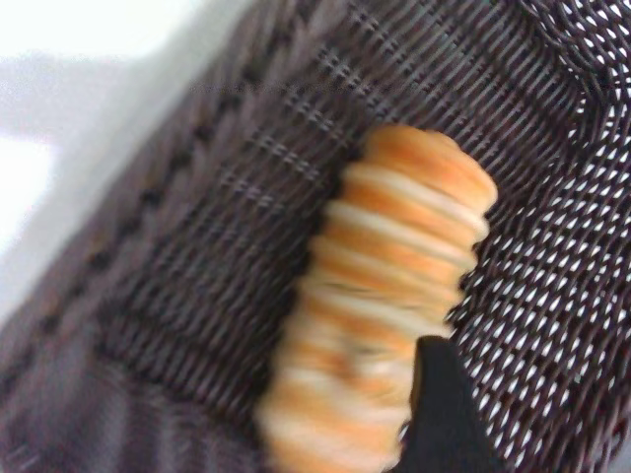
1. As seen in the photo, which lies farther from the camera: point [440, 176] or point [514, 40]?
Point [514, 40].
2. So how far away from us is point [7, 73] in this picture in mm?
232 millimeters.
3. Say the depth of point [123, 19]. [mm]
242 millimeters.
